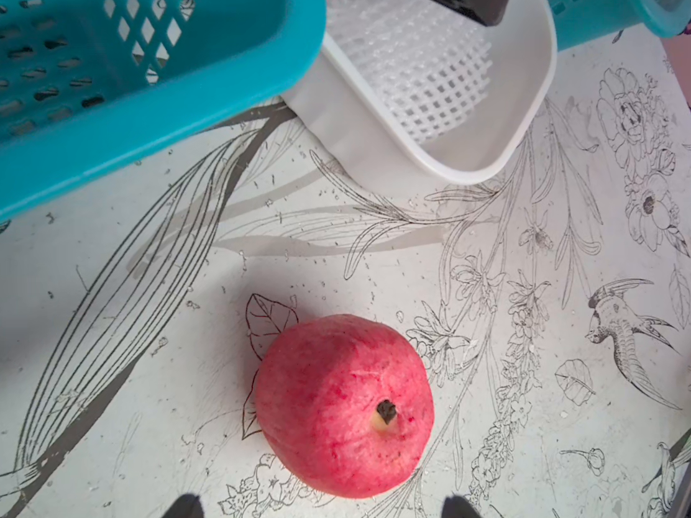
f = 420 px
> Between the teal basket at (16, 50) and the apple at (343, 394), how far is it in centimeters?
The distance is about 19.1 centimeters.
> How far back from the lens is the apple at (343, 394) in centimeters?
I'd estimate 15.4 centimeters.
> I'd like the distance from the camera to the teal basket at (16, 50). (Unit: centimeters)
17.7 centimeters or so.
> Ignore everything else; how wide is the apple at (343, 394) in centimeters?
I'd estimate 7.5 centimeters.
